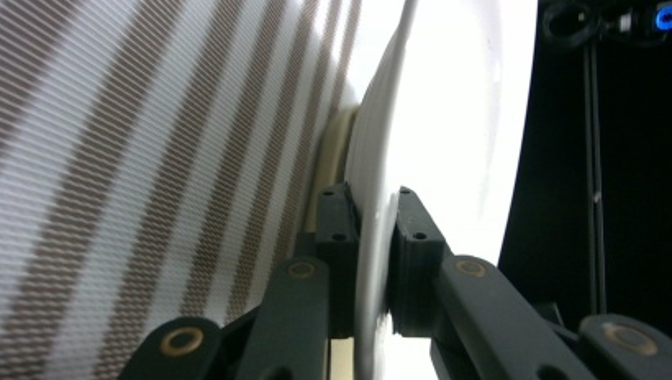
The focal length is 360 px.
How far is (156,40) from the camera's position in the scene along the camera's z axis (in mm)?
100

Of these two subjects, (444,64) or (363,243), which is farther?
(444,64)

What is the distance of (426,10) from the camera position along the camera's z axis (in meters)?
0.072

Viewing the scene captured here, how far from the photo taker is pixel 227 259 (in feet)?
0.428

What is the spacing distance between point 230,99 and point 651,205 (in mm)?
1318

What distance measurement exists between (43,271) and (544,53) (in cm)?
154.1

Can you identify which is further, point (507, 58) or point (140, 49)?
point (507, 58)

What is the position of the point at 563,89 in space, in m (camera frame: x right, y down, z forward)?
(0.781, -0.347, 1.218)

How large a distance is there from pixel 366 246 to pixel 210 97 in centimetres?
7.9

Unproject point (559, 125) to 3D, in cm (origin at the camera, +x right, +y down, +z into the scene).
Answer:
(75.1, -21.8, 118.9)

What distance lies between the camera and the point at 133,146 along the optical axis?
96 mm

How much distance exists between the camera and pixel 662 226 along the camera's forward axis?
100.6 cm

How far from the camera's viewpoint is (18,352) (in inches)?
2.91

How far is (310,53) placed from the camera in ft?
0.592

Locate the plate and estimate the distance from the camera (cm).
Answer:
(446, 115), 17.4 cm

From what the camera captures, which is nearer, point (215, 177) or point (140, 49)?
point (140, 49)

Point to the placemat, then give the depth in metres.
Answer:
(151,156), 0.101 metres

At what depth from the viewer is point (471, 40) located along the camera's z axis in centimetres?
16.4

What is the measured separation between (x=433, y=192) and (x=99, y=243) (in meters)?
0.142
